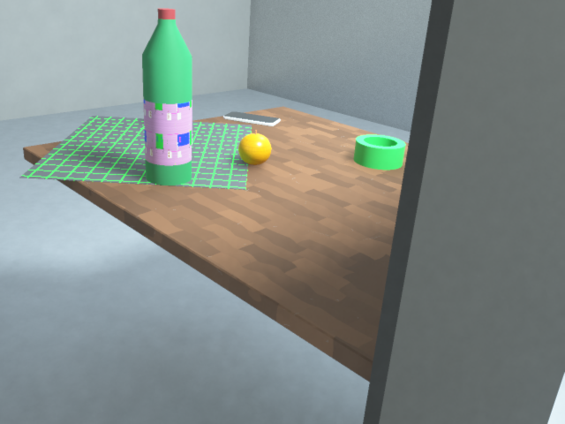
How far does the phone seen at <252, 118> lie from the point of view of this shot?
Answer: About 153 cm from the camera.
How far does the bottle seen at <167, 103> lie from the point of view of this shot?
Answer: About 99 cm from the camera.
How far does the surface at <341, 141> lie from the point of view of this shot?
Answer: About 141 cm from the camera.
